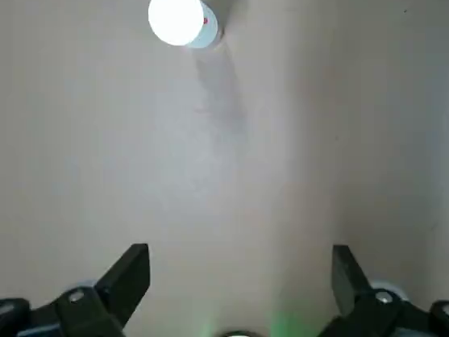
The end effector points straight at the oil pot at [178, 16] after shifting 8 centimetres left and 17 centimetres up.
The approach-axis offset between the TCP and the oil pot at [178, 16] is 19 centimetres.
